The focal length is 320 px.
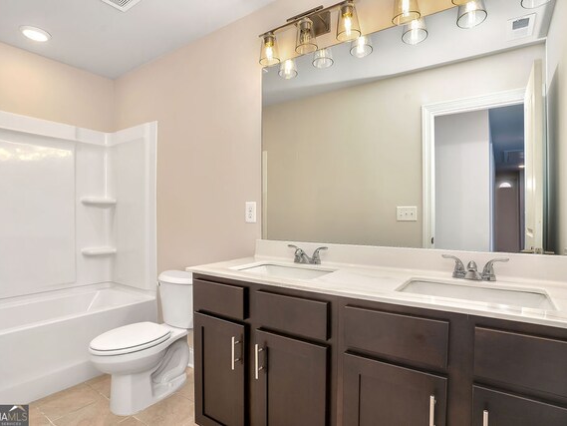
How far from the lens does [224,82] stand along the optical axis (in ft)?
7.35

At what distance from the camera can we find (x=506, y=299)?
1.21m

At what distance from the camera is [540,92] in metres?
1.31

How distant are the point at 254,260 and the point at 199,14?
5.33 ft

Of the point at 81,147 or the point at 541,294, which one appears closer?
the point at 541,294

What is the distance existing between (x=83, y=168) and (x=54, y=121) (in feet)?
1.42

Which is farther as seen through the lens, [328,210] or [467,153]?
[328,210]

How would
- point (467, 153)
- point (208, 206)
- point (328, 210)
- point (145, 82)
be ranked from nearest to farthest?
point (467, 153), point (328, 210), point (208, 206), point (145, 82)

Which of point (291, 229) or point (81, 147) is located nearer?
point (291, 229)

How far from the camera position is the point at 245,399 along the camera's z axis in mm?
1448

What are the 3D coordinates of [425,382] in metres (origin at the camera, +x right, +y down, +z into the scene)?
(0.44, 0.53, 1.00)

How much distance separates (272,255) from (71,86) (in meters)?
2.44

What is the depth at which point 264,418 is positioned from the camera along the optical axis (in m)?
1.38

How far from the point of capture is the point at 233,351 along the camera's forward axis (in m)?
1.48

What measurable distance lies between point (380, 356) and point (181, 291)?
1522 millimetres

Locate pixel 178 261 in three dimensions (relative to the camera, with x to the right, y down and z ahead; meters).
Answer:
(-0.82, 0.38, 2.53)

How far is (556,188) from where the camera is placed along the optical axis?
130 cm

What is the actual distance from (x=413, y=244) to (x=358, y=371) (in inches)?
27.2

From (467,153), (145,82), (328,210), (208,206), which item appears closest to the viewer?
(467,153)

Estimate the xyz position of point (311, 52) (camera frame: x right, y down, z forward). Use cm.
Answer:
(16, -93, 186)

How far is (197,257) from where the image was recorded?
2.40 m

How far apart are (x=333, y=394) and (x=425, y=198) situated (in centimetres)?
96

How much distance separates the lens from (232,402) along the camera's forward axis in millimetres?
1497
